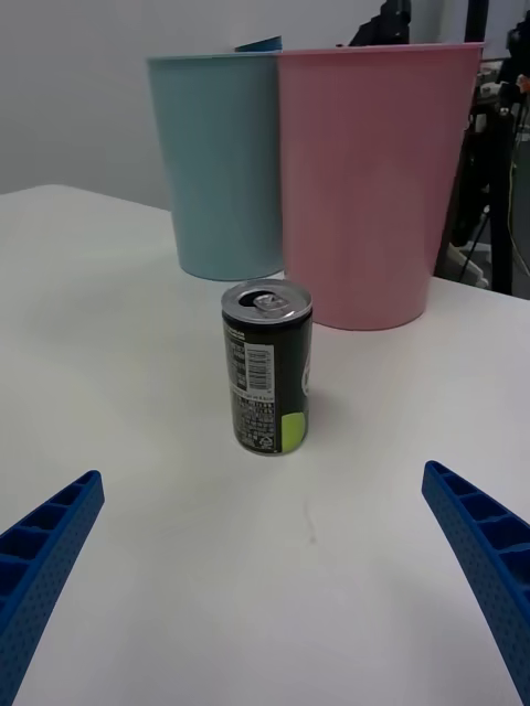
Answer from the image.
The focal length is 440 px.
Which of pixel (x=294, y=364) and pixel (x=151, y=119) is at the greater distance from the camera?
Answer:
I'd go with pixel (x=151, y=119).
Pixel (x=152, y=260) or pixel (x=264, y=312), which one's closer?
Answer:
Pixel (x=264, y=312), it seems.
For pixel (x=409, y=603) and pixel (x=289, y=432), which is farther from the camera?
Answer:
It's pixel (x=289, y=432).
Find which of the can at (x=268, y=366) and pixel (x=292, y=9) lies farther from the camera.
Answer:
Looks like pixel (x=292, y=9).
